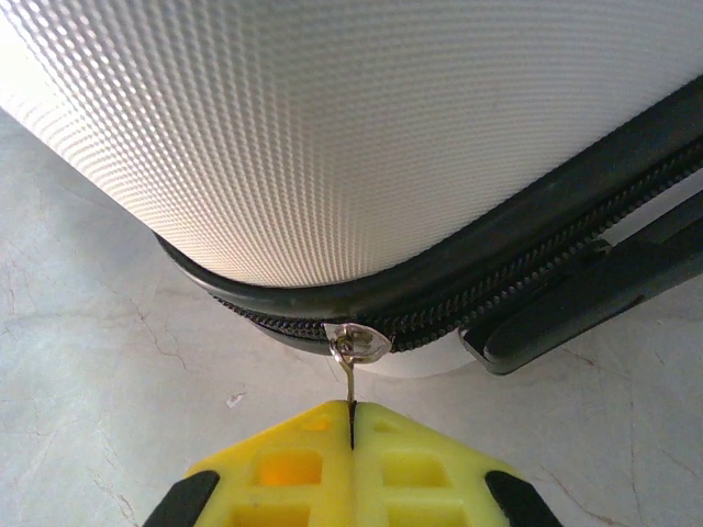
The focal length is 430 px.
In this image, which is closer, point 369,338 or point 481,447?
point 369,338

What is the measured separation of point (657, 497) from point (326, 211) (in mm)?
157

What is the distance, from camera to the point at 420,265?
0.249 ft

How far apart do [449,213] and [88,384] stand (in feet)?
0.839

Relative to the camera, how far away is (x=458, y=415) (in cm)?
17.5

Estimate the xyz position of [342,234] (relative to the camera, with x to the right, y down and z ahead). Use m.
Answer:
(-0.001, -0.005, 0.068)

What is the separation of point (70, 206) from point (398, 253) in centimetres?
35.3

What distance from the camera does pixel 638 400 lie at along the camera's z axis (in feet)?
0.513

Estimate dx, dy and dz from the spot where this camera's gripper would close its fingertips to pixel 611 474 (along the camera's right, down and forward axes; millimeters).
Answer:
(91, 38, 56)

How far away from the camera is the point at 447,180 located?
0.065 m

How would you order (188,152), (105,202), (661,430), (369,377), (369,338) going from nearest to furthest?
(188,152)
(369,338)
(661,430)
(369,377)
(105,202)

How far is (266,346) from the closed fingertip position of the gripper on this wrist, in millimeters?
134

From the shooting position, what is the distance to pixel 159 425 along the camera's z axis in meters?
0.220

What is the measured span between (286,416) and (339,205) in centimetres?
15.9

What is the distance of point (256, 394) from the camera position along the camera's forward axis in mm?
209

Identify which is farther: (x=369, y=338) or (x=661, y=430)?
(x=661, y=430)

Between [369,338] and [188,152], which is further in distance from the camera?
[369,338]

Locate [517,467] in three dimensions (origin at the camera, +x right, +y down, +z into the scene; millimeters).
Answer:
(64, 75, 160)

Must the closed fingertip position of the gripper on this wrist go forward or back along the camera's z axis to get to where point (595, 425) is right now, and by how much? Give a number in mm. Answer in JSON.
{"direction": "forward", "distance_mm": 64}

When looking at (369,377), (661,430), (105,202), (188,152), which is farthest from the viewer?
(105,202)

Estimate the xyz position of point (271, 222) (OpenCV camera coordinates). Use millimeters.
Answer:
(-11, -6, 64)

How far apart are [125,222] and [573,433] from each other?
11.76 inches

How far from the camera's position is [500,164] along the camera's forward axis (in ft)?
0.217

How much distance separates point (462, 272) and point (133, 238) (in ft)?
0.904

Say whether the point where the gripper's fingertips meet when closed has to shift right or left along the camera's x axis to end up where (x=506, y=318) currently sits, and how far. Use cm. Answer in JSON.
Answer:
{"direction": "right", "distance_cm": 3.4}

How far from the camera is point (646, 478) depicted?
146 mm

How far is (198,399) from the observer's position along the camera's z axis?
21.9 centimetres
